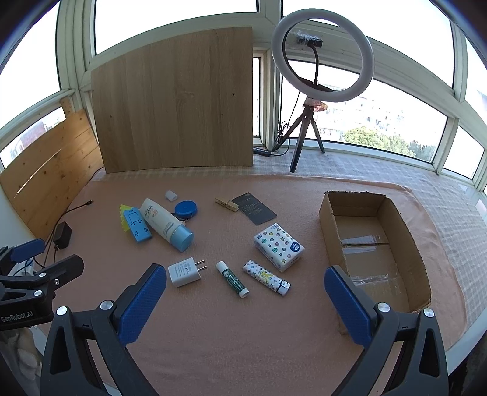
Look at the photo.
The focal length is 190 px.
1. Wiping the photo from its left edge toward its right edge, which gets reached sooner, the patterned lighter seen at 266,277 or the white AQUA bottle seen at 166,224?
the white AQUA bottle
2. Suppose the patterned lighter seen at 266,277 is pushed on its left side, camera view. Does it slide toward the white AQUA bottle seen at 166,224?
no
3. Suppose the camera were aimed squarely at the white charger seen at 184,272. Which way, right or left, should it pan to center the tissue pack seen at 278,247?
right
